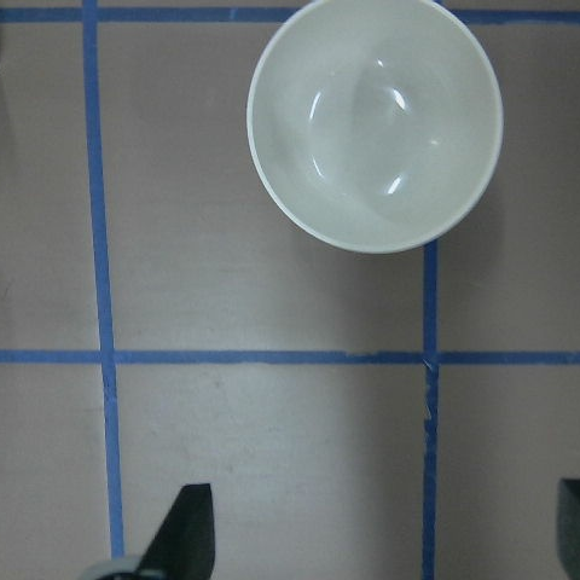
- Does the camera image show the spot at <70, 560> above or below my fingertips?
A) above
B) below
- B
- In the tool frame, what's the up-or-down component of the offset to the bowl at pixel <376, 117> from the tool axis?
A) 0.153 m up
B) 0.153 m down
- A
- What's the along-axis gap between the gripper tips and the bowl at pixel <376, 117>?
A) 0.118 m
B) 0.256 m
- B
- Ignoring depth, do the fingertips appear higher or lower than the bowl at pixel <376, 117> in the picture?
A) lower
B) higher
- A
